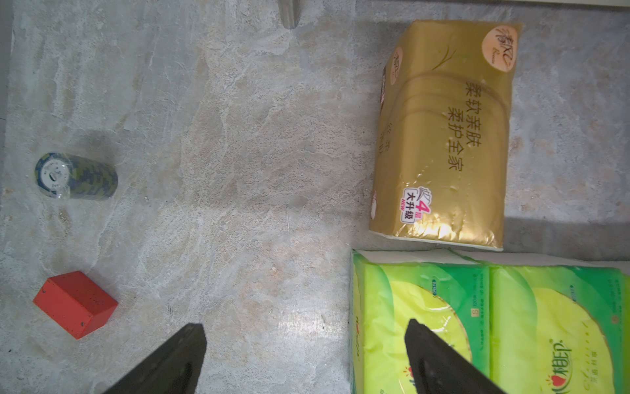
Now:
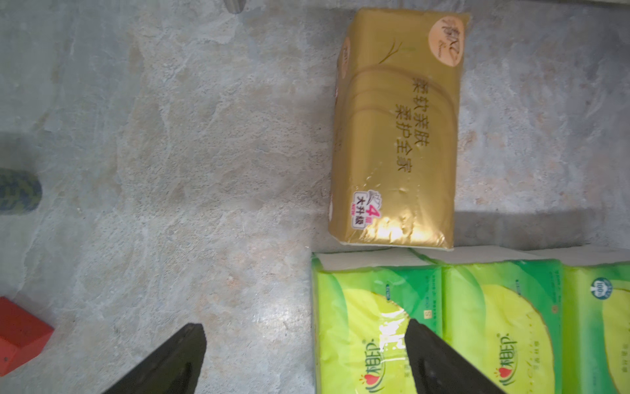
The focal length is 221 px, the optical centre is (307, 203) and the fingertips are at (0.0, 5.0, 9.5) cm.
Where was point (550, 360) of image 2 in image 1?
[609, 373]
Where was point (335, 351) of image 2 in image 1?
[380, 341]
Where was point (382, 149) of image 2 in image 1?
[434, 148]
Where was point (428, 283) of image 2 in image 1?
[476, 281]
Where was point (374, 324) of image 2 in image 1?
[419, 318]
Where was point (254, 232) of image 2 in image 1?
[297, 227]
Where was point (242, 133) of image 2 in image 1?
[291, 135]
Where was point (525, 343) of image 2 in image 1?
[581, 353]
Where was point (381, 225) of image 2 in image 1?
[430, 221]
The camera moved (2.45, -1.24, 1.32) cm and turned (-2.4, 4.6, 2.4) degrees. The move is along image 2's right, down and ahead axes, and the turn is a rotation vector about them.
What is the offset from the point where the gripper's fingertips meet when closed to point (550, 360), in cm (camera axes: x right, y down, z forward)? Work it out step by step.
In image 1: (609, 373)
Lens distortion: small
With the camera's turn undone = (609, 373) rotated by (2.4, -4.6, -2.4) degrees = (562, 333)
Shift in y = 333 - 360 = -27 px
Pixels from centre = 333 - 203 = 130 px
Depth = (focal length * move down - pixels from centre * move ahead) / shift = (221 * (-1.24) - 130 * 1.32) / (-27) = (-274.04 - 171.6) / (-27) = -445.64 / (-27) = 16.5 cm
Right of the camera: about 18.2 cm
Down from the camera: about 10.9 cm
Offset = (right, down, depth) - fingertips = (18.2, 10.9, 16.5) - (0.0, 5.0, 9.5) = (18.2, 5.9, 7.0) cm
Between the fingers? no
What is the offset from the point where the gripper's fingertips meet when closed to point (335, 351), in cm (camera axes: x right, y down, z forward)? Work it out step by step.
In image 1: (380, 341)
Lens distortion: small
With the camera's turn undone = (380, 341) rotated by (2.4, -4.6, -2.4) degrees = (365, 323)
Shift in x = 365 - 335 = 30 px
Pixels from centre = 365 - 307 = 58 px
Depth = (focal length * move right - pixels from centre * move ahead) / shift = (221 * 2.45 - 58 * 1.32) / 30 = (541.45 - 76.56) / 30 = 464.89 / 30 = 15.5 cm
Right of the camera: about 2.0 cm
Down from the camera: about 9.7 cm
Offset = (right, down, depth) - fingertips = (2.0, 9.7, 15.5) - (0.0, 5.0, 9.5) = (2.0, 4.7, 6.0) cm
Between the fingers? no
